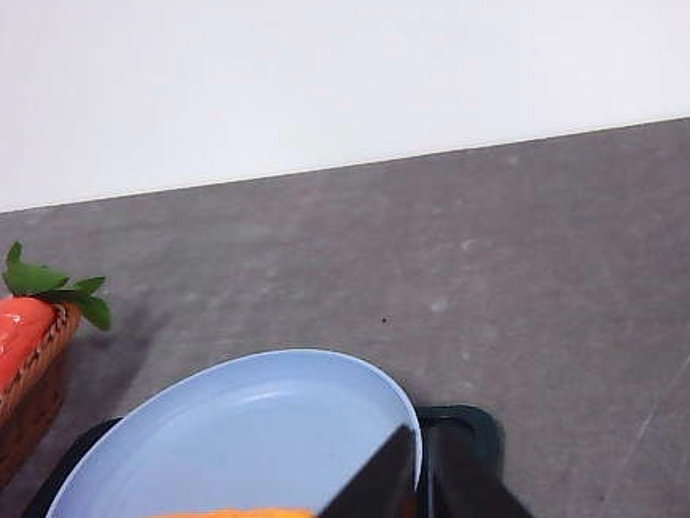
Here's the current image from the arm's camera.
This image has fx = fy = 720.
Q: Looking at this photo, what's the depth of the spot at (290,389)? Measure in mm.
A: ~447 mm
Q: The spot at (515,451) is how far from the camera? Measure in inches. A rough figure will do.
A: ~15 in
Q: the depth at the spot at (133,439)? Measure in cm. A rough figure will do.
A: ~43 cm
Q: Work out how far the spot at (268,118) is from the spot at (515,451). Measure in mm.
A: ~490 mm
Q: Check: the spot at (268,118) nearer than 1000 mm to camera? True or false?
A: true
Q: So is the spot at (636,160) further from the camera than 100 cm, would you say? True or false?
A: false
